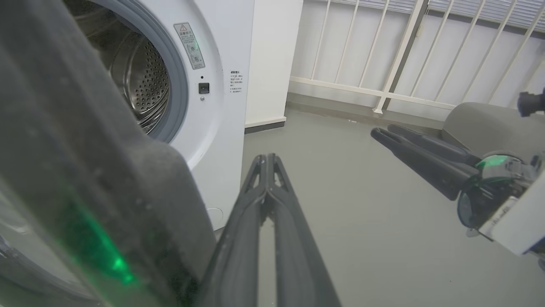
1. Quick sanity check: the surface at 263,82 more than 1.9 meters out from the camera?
no
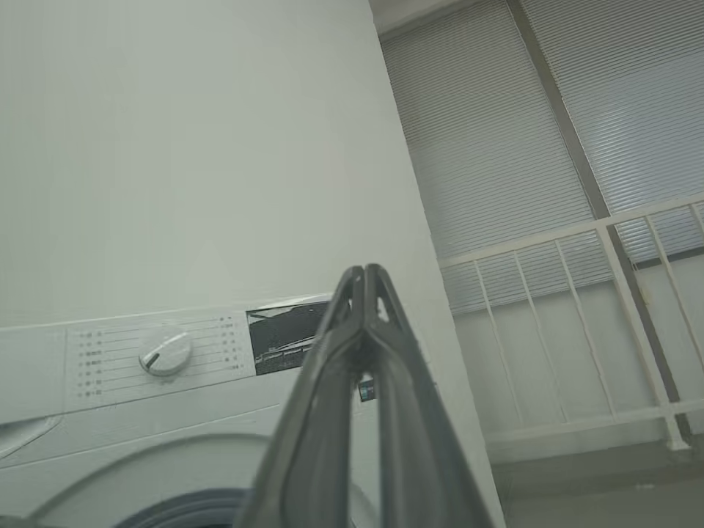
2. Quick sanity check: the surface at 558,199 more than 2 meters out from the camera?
no
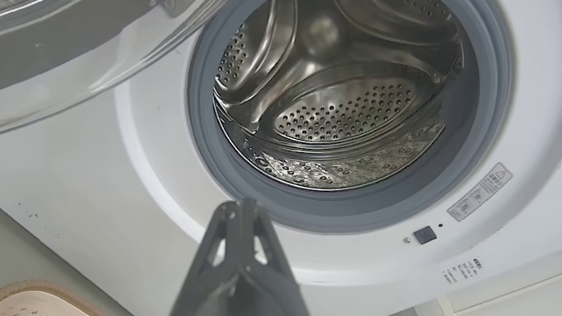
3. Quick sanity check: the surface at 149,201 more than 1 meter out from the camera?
no
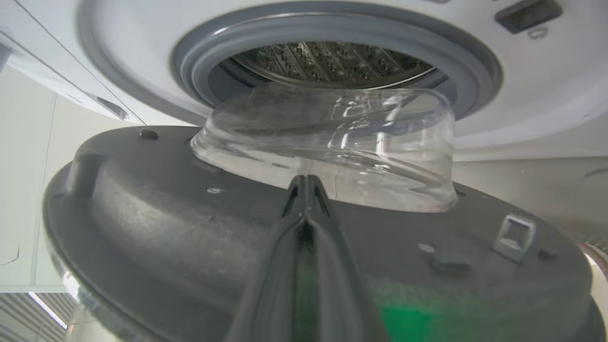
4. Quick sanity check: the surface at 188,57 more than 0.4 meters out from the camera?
no
